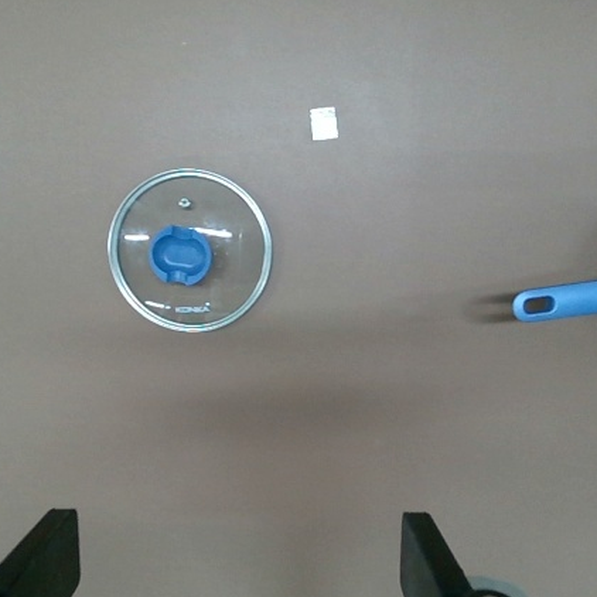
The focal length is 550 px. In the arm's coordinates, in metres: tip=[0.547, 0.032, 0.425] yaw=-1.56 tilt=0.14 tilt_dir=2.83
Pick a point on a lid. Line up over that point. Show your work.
Lid: at (193, 249)
Where the gripper would land: (285, 285)
Offset right in the picture: about -0.091 m
Offset up in the picture: about 0.043 m
Picture right, in the arm's axes = (cos(yaw), sin(yaw)) = (cos(-1.56), sin(-1.56)) = (0.011, -1.000)
Picture up, in the arm's axes = (-sin(yaw), cos(yaw)) = (1.000, 0.011)
Move = offset right * picture right + offset up * picture up = -0.091 * (0.011, -1.000) + 0.043 * (1.000, 0.011) = (0.042, 0.091) m
Target = tip + move = (0.547, 0.032) + (0.042, 0.091) = (0.589, 0.123) m
Distance to move = sqrt(0.042^2 + 0.091^2) = 0.100 m
Lined up before moving (within 0.02 m)? 0.100 >= 0.02, so no
